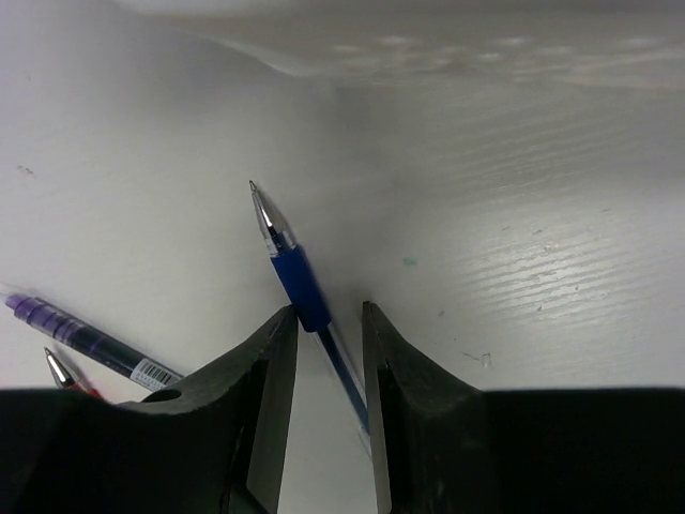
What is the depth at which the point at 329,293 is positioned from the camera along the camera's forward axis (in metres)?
0.15

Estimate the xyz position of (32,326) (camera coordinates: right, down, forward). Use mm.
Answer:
(-124, 26, 166)

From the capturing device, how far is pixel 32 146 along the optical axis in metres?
0.15

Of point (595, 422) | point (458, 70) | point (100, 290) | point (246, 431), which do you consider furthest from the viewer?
point (100, 290)

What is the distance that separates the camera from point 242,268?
6.02 inches

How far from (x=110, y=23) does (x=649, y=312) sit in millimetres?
196

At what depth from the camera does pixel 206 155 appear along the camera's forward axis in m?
0.14

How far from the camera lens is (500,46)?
0.12m

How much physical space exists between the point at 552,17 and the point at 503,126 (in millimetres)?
30

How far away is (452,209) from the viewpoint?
136mm

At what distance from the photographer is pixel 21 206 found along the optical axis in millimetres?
157

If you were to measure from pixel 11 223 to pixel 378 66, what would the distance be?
149 millimetres

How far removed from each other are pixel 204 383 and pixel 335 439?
106mm

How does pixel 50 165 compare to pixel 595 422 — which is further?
pixel 50 165

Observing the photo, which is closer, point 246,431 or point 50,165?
point 246,431

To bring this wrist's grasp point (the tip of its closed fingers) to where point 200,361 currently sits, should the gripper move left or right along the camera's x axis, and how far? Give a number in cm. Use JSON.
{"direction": "left", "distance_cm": 5.3}

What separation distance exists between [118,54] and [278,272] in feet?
0.29

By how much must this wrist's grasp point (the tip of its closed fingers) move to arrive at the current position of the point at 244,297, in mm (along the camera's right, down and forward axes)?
(-32, -5, 8)

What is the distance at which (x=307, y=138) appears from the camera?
135mm

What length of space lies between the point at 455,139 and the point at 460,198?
0.72 inches

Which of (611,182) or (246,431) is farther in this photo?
(611,182)

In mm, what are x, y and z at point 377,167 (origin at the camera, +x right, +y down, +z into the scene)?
(10, -29, 135)

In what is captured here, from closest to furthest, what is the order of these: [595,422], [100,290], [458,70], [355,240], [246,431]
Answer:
[595,422]
[246,431]
[458,70]
[355,240]
[100,290]

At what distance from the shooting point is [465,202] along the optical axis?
0.441ft

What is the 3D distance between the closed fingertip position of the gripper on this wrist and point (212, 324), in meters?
0.05

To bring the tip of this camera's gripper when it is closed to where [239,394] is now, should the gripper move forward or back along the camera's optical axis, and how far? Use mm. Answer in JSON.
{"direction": "back", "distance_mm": 72}

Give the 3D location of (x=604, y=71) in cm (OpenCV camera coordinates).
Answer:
(7.3, -5.3, 11.7)
